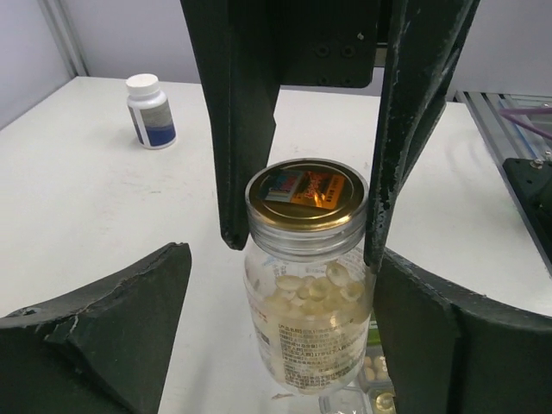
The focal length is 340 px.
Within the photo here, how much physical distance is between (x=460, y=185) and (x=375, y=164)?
36.7cm

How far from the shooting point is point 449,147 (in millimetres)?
464

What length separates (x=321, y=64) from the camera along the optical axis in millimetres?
137

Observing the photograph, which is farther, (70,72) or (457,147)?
(70,72)

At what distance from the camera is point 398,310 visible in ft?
0.35

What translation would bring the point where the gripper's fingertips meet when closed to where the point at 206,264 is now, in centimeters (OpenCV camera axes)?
(-6.7, 3.4, 17.4)

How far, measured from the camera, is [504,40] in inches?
20.90

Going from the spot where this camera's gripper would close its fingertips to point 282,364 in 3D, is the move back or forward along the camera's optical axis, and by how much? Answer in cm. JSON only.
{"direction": "back", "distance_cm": 2.0}

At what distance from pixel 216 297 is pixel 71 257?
0.15 m

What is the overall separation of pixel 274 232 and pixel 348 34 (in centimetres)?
8.1

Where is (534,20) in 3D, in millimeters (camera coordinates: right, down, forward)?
(390, -288, 508)

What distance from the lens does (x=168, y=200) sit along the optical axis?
38.7cm

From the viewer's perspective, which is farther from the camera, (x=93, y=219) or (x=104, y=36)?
(x=104, y=36)

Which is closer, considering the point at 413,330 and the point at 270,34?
the point at 413,330

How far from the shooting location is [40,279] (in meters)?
0.31

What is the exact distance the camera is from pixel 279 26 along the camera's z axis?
0.417 feet

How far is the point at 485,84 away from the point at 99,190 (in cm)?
63.1

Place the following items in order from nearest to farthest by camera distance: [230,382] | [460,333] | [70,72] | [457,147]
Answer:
[460,333] < [230,382] < [457,147] < [70,72]

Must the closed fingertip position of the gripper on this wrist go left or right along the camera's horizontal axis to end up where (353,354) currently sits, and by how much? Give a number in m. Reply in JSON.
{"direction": "right", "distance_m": 0.029}

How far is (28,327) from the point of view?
58mm

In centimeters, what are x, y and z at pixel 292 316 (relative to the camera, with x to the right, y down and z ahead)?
(0.5, 3.5, 11.2)

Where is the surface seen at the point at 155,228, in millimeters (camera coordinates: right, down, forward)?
(-128, 19, 358)

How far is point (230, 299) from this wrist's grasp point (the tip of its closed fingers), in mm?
164

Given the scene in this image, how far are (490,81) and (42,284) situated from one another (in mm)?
704

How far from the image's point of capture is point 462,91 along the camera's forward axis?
0.59 m

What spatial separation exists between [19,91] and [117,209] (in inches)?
14.41

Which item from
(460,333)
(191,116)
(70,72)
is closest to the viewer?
(460,333)
